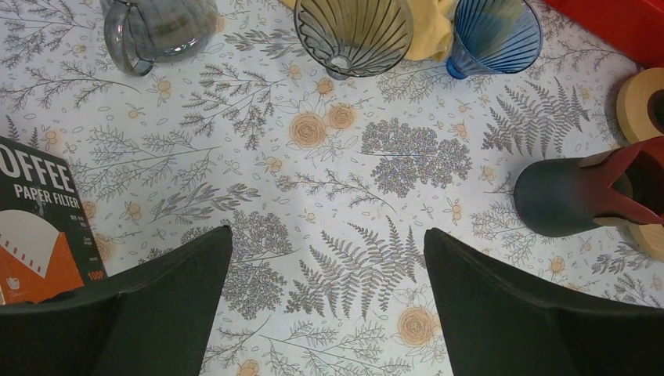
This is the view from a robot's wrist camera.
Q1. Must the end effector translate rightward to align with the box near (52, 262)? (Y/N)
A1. N

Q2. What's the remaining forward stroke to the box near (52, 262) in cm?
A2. Around 3.7 cm to go.

